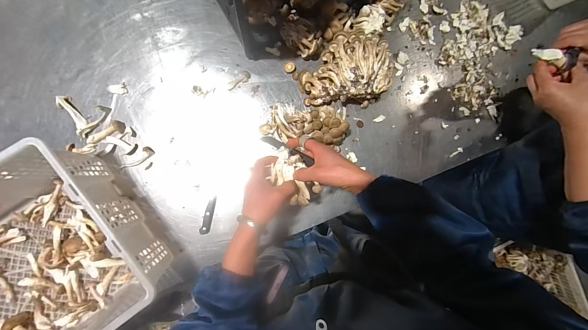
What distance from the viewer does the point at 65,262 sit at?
568 millimetres

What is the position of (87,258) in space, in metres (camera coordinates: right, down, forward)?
(-0.457, 0.207, 0.551)

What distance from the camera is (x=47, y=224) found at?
56.5cm

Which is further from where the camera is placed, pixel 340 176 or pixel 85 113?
pixel 85 113

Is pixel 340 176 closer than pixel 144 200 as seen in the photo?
Yes

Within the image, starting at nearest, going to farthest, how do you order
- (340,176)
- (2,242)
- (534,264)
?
(340,176)
(2,242)
(534,264)

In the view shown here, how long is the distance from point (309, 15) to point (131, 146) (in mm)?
526

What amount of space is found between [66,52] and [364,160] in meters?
0.767

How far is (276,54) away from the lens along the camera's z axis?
0.624 metres

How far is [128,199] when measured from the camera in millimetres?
590

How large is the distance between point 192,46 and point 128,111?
220 millimetres

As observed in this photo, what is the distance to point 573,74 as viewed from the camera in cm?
44.4

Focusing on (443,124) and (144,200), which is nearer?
(144,200)

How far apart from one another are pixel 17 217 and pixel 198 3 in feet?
2.126

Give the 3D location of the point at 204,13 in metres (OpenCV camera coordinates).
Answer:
(-0.222, -0.376, 0.617)

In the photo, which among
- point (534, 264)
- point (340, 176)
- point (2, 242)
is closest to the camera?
point (340, 176)

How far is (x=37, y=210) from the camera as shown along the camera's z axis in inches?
22.13

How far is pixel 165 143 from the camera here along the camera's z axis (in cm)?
59.8

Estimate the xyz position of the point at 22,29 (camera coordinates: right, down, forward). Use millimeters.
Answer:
(-645, -324, 591)

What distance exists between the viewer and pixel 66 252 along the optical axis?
0.552 meters

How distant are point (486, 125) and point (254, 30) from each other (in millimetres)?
665

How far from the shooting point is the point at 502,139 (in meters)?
0.682

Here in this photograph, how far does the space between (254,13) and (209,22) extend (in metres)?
0.141
